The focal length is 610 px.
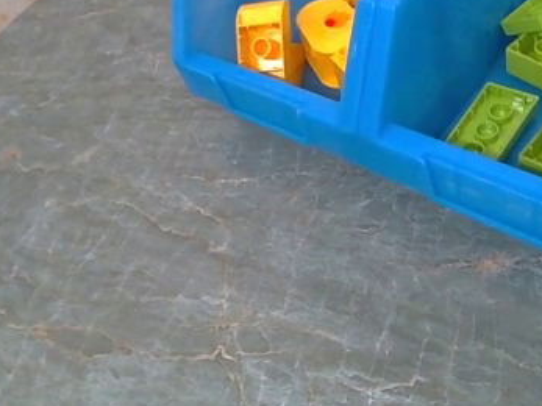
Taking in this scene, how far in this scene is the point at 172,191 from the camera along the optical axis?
415 millimetres

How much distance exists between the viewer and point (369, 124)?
313 millimetres

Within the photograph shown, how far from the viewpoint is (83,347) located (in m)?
0.362

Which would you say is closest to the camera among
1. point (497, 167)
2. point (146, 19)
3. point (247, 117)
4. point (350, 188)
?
point (497, 167)

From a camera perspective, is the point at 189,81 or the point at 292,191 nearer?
the point at 292,191

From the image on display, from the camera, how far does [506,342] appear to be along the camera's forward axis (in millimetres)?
291

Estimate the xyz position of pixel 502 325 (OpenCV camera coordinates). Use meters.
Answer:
(0.112, 0.059, 0.296)

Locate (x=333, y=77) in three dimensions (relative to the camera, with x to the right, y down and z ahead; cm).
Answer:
(4.2, -8.4, 40.9)

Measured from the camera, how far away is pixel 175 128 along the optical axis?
0.451 metres

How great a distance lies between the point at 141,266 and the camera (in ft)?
1.263

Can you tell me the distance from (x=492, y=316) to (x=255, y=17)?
9.20 inches

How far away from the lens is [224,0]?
40.2 centimetres

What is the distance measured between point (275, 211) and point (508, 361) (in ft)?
0.521

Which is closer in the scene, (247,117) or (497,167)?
(497,167)

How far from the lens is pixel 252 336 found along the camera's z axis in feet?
1.091

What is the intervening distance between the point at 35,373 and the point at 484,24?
33.5 cm

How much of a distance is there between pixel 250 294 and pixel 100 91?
0.251 metres

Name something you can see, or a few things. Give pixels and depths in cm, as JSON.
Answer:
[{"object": "container wall", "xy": [274, 99], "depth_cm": 35.9}]
